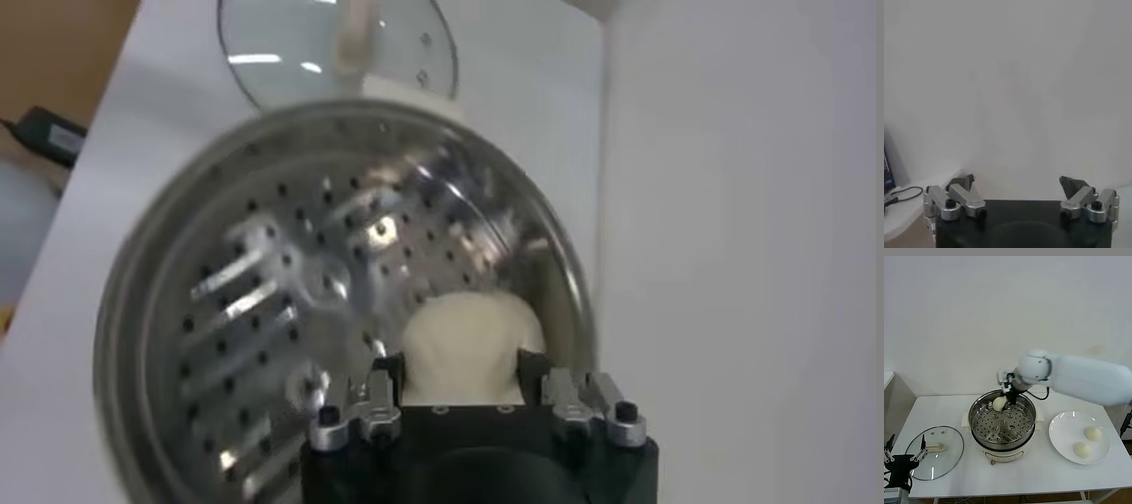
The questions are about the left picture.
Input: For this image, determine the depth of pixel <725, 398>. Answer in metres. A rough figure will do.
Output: 0.44 m
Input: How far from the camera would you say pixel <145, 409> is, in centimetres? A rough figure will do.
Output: 26 cm
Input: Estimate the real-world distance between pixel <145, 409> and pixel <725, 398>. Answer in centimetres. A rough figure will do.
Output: 49 cm
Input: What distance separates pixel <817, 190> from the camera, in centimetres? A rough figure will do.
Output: 41 cm
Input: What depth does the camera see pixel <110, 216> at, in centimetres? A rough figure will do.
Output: 42 cm
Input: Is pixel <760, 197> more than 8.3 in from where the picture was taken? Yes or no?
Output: Yes
